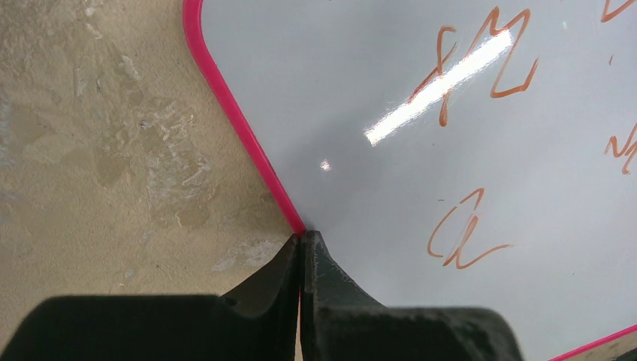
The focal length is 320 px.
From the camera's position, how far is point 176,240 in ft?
0.467

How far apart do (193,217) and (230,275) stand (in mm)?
36

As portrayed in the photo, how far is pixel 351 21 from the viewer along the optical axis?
113 mm

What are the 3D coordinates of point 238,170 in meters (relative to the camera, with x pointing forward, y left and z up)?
(0.132, 0.035, 0.005)

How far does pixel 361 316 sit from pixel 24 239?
161mm

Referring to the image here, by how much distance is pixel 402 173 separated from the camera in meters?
0.143

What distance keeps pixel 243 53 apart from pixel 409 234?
10.9 centimetres

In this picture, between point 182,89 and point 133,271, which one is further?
point 133,271

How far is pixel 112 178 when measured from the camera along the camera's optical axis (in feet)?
0.412

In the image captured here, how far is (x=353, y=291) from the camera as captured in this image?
0.276ft

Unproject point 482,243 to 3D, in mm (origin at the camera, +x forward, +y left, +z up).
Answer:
(168, -83, -31)

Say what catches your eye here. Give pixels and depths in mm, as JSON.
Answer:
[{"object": "board", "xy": [376, 188], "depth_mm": 144}]

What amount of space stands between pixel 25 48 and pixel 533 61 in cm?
18.3

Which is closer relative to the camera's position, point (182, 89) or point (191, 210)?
point (182, 89)

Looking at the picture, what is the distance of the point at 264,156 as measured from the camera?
0.130 m

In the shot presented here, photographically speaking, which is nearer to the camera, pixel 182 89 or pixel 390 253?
pixel 182 89

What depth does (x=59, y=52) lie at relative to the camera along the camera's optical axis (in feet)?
0.343

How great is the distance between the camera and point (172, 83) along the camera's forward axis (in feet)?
0.373
